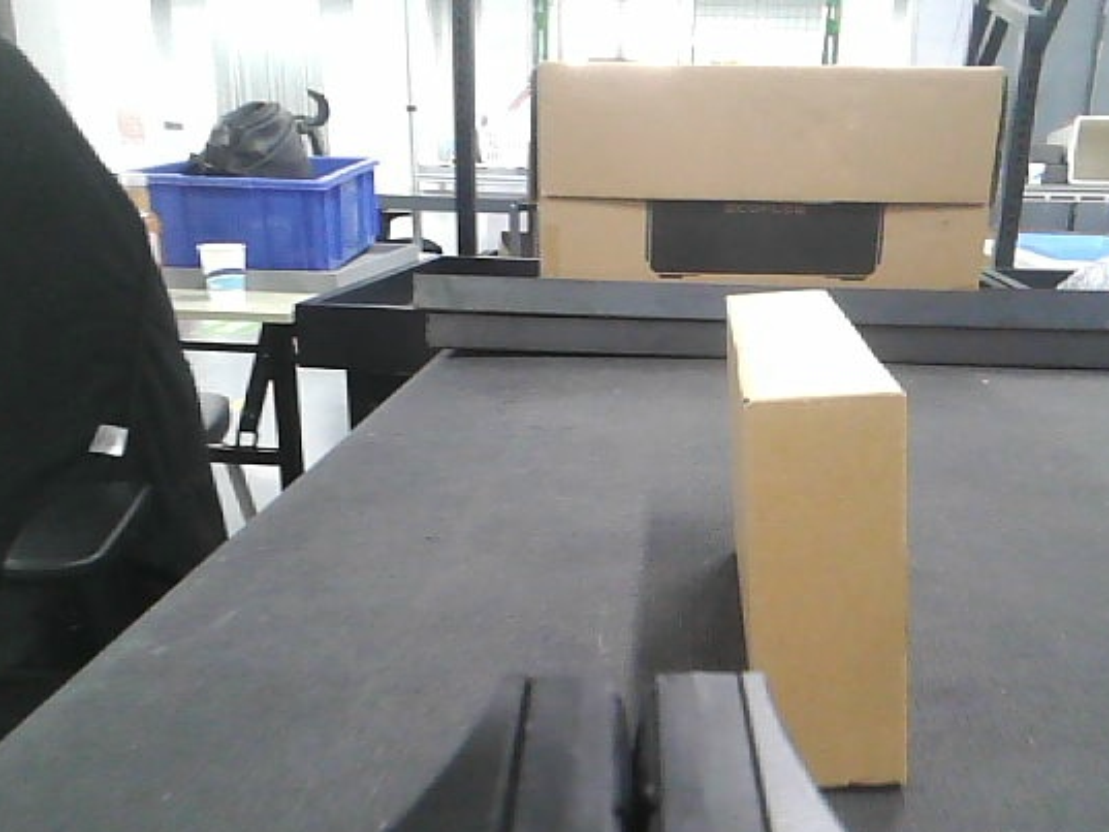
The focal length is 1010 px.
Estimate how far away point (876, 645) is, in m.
0.358
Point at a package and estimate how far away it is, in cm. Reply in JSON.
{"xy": [816, 517], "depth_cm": 34.7}
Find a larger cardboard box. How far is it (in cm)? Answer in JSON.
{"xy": [769, 178], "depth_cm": 105.9}
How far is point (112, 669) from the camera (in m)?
0.463
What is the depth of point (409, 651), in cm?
48.1
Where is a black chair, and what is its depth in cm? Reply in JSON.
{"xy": [60, 457], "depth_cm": 104.5}
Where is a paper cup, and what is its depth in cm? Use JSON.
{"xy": [224, 263], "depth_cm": 173.5}
